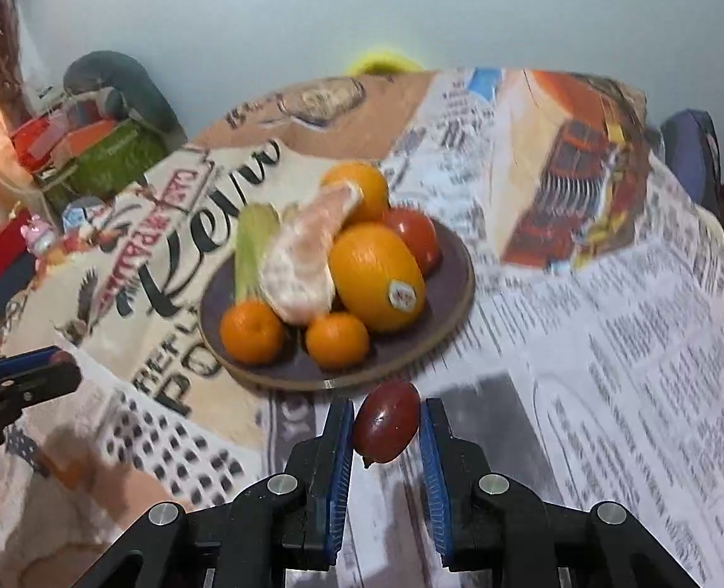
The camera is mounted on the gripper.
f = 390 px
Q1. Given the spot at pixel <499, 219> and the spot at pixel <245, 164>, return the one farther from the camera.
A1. My answer is the spot at pixel <245, 164>.

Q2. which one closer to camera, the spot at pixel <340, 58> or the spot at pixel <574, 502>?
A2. The spot at pixel <574, 502> sits closer.

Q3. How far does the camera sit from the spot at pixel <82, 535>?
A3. The depth is 16.1 cm.

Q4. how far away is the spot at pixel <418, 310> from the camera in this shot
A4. Maybe 21.9 cm.

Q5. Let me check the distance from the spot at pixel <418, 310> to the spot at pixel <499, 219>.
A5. Straight line: 13.6 cm.

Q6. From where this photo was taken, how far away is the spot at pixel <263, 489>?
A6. The depth is 7.5 cm.

